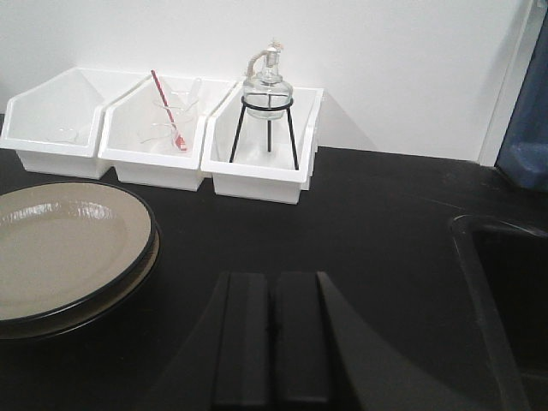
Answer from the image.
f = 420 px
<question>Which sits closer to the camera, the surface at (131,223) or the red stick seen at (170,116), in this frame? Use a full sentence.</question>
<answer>When the surface at (131,223) and the red stick seen at (170,116) are compared by distance to the camera, the closer is the surface at (131,223).</answer>
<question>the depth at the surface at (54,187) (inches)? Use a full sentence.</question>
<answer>Relative to the camera, the surface at (54,187) sits at a depth of 20.6 in.</answer>
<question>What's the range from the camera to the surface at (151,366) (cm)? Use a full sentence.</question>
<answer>The surface at (151,366) has a depth from the camera of 40.2 cm.</answer>
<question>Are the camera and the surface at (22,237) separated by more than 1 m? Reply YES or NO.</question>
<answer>NO</answer>
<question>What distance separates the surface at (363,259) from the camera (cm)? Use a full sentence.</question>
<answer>The distance from the camera to the surface at (363,259) is 54.1 cm.</answer>
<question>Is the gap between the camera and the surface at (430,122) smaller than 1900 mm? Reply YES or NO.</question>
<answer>YES</answer>
